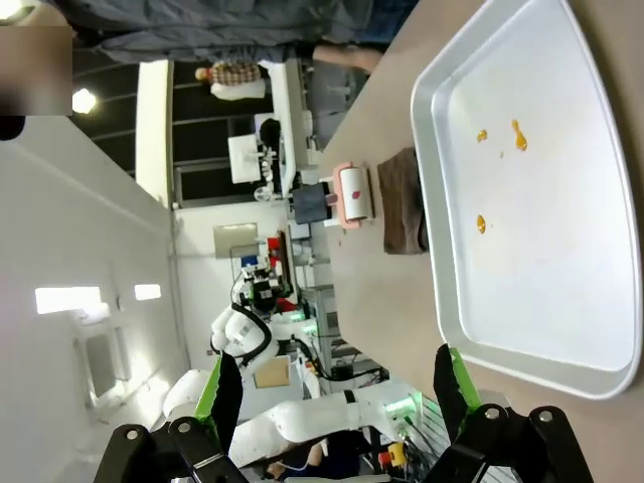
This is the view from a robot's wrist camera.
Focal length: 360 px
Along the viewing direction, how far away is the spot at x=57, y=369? Around 201.0 centimeters.
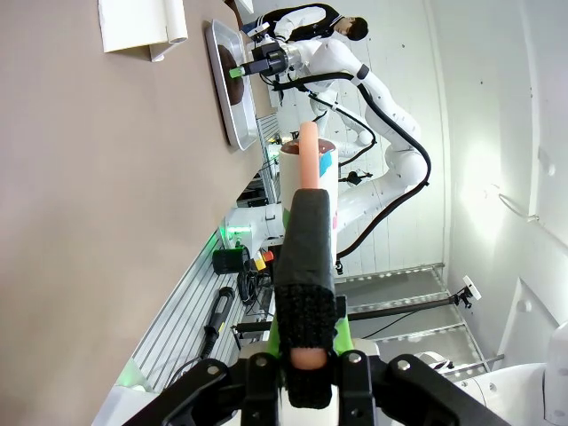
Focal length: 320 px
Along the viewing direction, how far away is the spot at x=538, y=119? Around 166.8 centimeters.
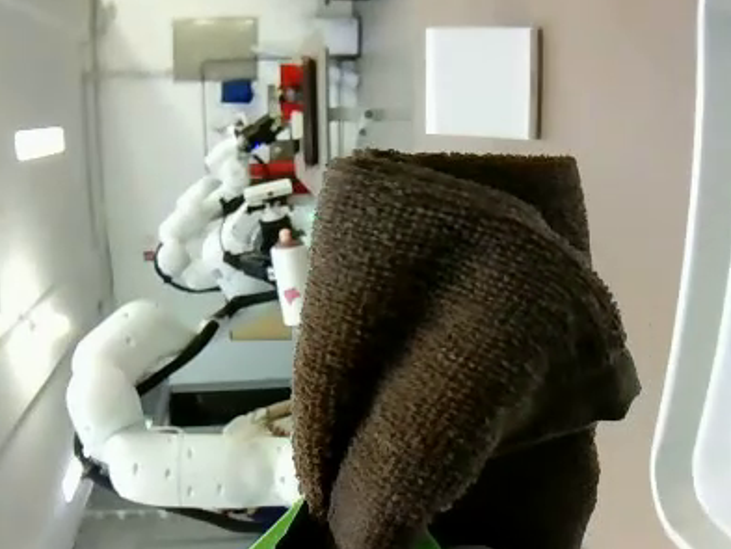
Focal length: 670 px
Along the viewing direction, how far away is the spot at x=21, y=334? Around 368.6 centimeters.
